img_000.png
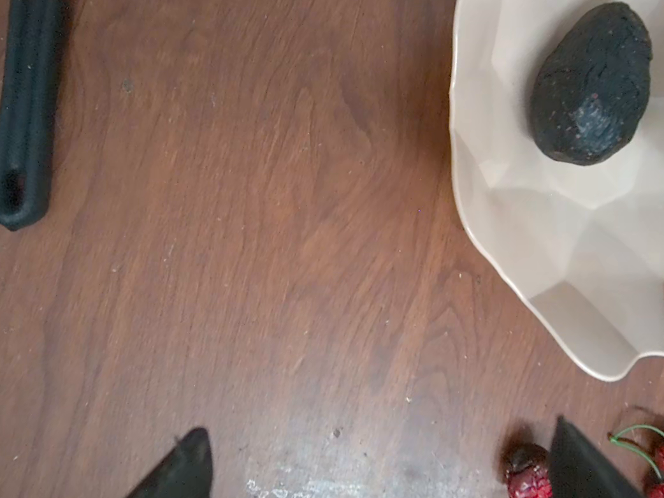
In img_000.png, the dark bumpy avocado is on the right.
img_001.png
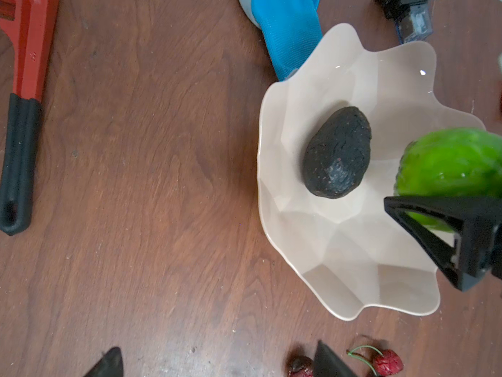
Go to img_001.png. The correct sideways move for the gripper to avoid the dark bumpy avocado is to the left.
